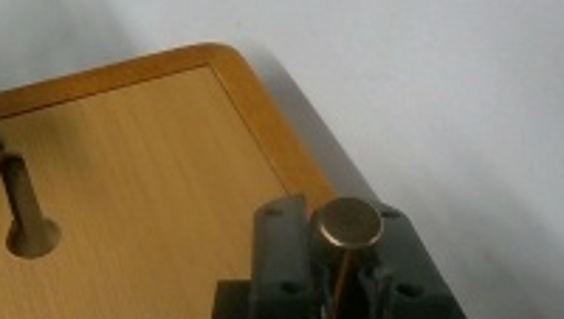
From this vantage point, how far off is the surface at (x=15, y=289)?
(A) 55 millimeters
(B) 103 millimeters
(B) 103 millimeters
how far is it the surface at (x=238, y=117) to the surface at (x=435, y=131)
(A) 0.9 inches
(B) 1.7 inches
(B) 1.7 inches
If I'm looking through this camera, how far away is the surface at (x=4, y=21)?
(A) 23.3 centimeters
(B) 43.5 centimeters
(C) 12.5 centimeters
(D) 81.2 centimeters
(A) 23.3 centimeters
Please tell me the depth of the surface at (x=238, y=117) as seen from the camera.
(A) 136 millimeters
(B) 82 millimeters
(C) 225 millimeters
(A) 136 millimeters
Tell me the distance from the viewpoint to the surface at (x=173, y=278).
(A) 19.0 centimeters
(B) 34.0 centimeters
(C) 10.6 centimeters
(C) 10.6 centimeters
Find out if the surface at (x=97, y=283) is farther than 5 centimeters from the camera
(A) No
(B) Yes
(B) Yes
